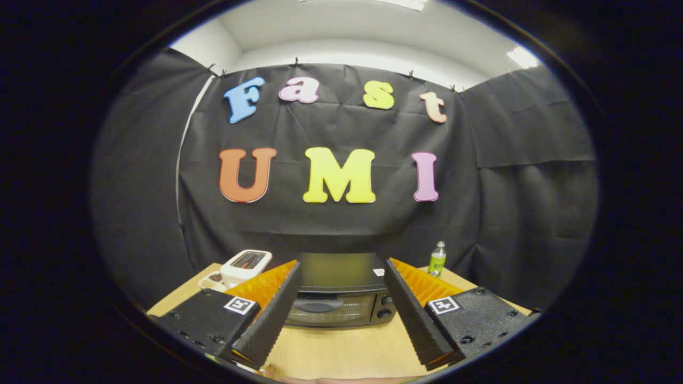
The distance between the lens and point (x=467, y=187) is 36.3 in.
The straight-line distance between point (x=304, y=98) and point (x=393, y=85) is 23.8 in.
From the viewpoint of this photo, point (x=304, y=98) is 31.0 in away.
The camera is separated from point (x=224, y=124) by 27.9 in.
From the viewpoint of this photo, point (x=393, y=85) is 35.3 in away.
